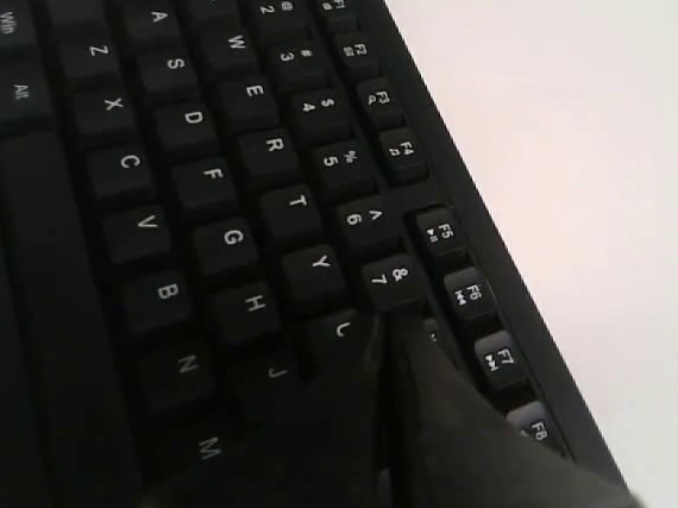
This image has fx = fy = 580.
[request] What is the Euclidean distance from the gripper fingertips to the keyboard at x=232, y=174?
[reply] 3.0 inches from the fingertips.
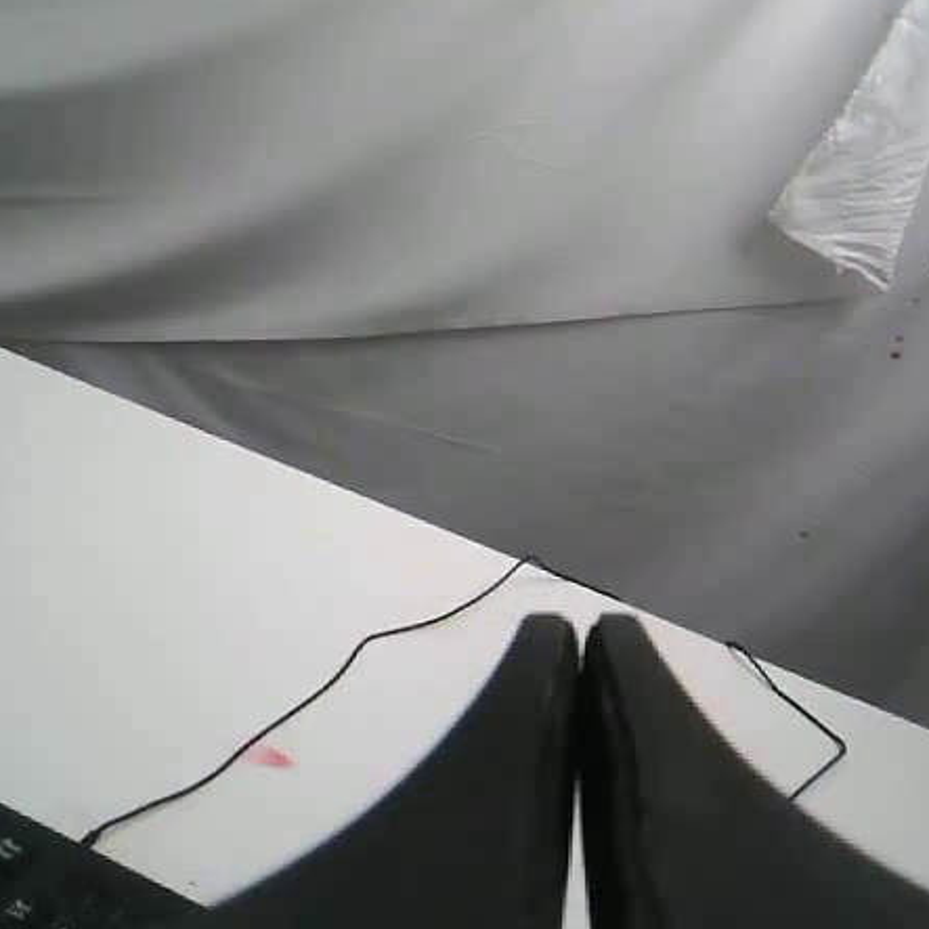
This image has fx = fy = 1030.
[request] What is the Euclidean distance from the gripper fingertips to the keyboard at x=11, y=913?
[reply] 14.3 inches from the fingertips.
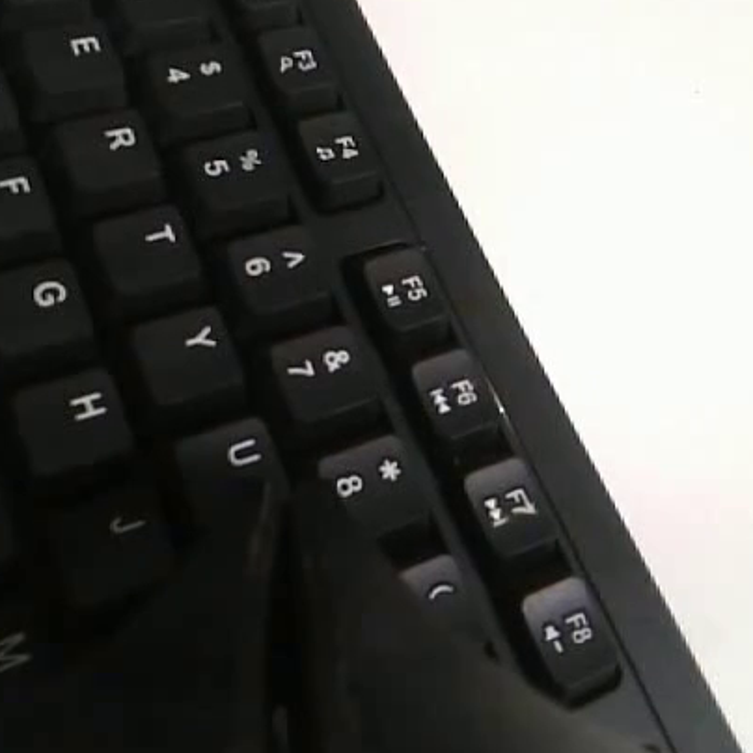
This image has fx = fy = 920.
[request] What is the Euclidean distance from the gripper fingertips to the keyboard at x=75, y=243?
[reply] 2.5 inches from the fingertips.
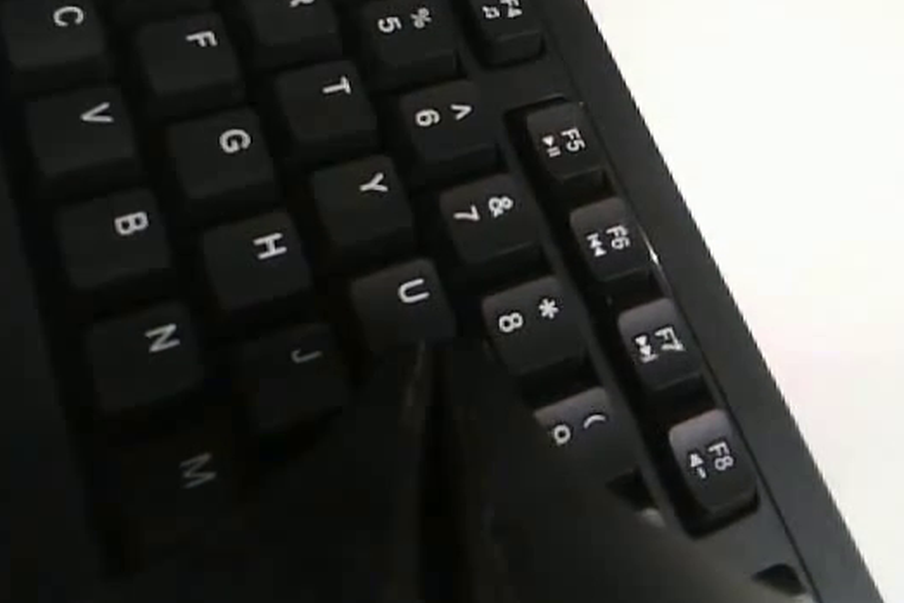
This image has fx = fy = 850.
[request] What is the Euclidean distance from the gripper fingertips to the keyboard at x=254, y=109?
[reply] 2.5 inches from the fingertips.
